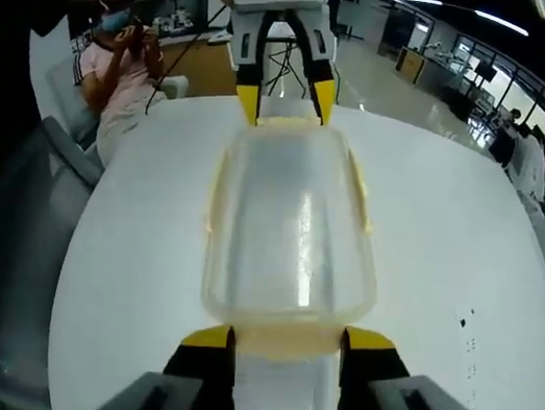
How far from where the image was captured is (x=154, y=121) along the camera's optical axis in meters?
0.410

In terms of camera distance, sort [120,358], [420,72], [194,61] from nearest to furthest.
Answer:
[120,358], [194,61], [420,72]

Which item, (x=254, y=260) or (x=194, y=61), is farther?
(x=194, y=61)

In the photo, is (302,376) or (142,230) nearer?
(302,376)

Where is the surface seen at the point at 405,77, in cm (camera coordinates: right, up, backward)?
(277.4, 282.6, -351.0)

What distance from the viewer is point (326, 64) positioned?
0.179 meters

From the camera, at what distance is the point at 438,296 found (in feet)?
0.709

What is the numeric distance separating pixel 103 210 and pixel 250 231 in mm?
248

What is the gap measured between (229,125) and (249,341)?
0.379 metres

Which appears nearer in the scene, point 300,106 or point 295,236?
point 295,236

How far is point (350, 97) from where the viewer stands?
229.6 cm

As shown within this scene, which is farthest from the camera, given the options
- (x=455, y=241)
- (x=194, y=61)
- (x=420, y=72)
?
(x=420, y=72)

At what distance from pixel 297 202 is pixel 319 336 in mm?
142

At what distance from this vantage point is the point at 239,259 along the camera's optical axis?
0.194 m

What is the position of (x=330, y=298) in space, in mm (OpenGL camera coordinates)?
(51, -82, -175)

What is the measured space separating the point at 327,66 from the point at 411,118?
2.828 meters

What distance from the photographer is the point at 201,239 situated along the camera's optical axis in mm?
251

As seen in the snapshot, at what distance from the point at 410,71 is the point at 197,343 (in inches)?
202.65

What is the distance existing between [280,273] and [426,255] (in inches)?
8.92

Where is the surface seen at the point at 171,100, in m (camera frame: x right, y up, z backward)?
(-0.259, 0.269, -0.475)

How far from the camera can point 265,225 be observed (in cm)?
21.1

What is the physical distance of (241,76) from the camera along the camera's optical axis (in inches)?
7.52

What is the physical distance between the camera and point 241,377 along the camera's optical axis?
16.2 centimetres
